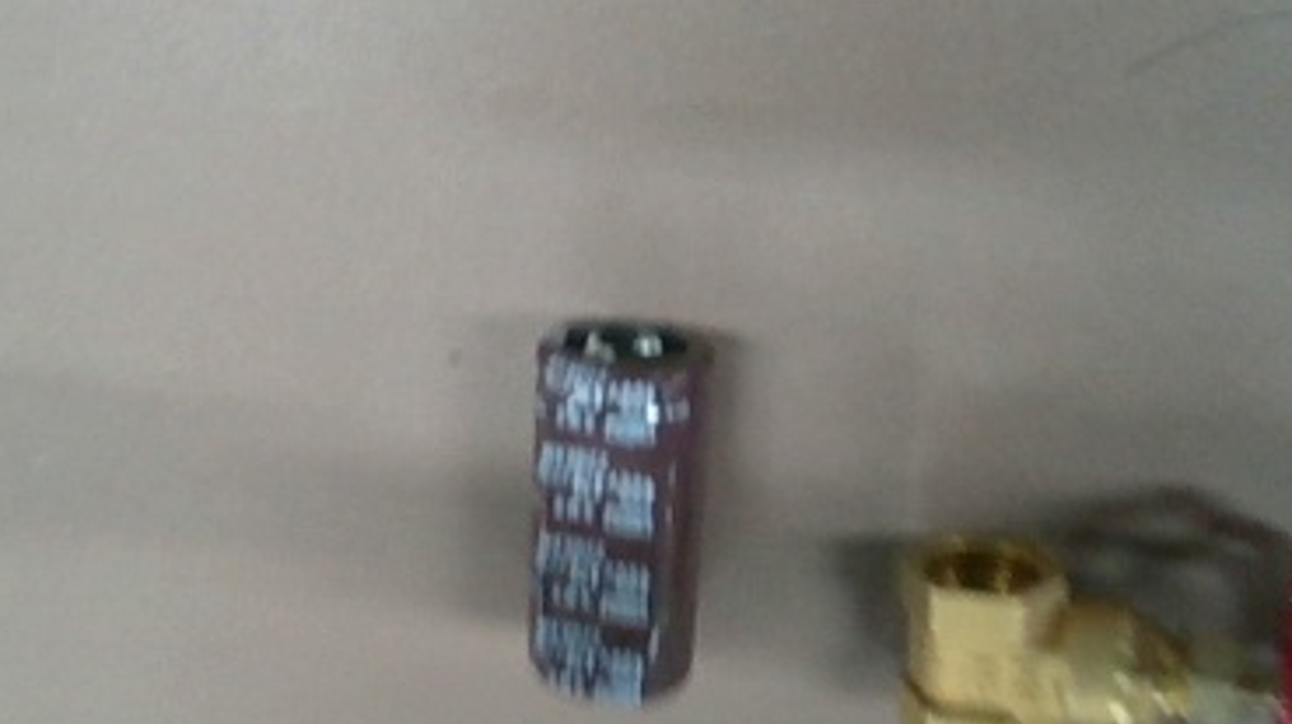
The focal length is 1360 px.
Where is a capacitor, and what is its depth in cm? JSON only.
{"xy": [621, 382], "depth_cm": 21.4}
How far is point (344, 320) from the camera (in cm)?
25.1
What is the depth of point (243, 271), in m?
0.252
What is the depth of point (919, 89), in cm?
22.2
